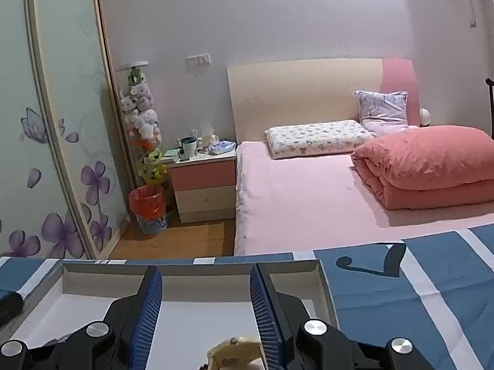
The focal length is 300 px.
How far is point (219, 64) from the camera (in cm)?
197.8
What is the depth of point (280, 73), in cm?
190.0
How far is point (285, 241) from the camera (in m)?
0.947
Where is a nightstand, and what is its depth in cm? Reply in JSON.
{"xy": [202, 180], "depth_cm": 196.2}
